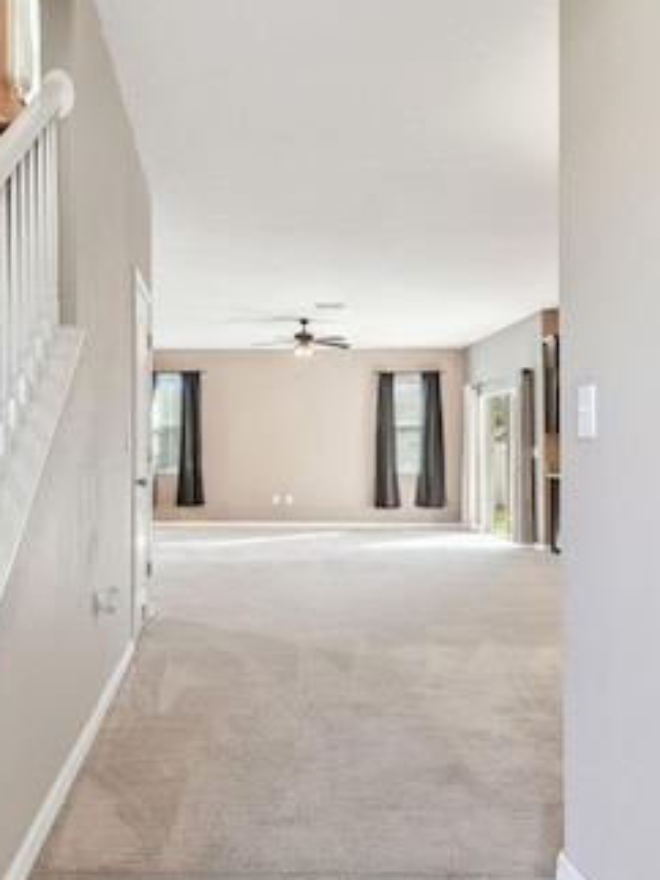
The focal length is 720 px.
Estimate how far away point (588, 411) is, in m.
1.587
